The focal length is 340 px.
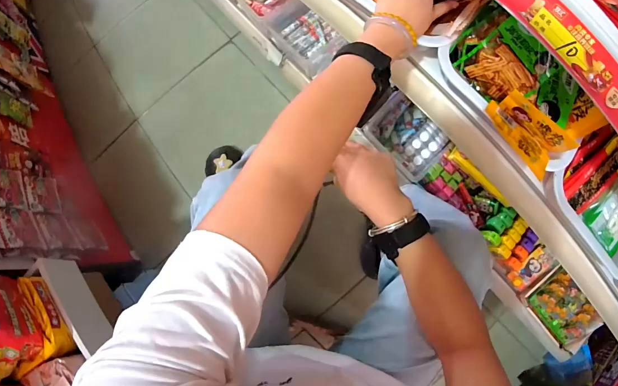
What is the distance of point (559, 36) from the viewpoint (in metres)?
0.207

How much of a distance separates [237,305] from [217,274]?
2.5 cm

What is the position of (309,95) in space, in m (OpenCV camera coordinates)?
(0.000, -0.086, 0.295)

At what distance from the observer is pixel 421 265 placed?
1.175 ft

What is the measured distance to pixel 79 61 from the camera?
95.9 centimetres

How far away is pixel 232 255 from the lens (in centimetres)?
22.6

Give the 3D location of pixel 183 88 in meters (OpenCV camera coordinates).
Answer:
(-0.411, -0.323, 1.013)

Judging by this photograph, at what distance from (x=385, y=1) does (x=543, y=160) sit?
281 millimetres

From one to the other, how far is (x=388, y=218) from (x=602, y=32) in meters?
0.289

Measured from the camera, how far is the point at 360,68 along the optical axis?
320 millimetres

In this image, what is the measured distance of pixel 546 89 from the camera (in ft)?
1.182

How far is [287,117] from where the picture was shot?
0.284 m

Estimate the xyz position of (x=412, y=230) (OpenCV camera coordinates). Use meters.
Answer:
(0.114, 0.044, 0.367)

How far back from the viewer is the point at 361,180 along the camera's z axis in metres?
0.385

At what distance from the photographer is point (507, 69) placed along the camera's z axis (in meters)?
0.372
